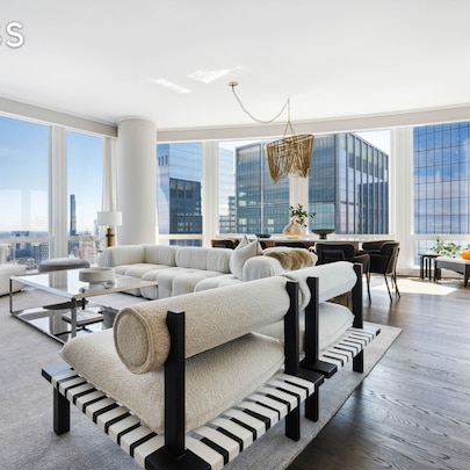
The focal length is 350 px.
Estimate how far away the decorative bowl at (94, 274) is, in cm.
336.8
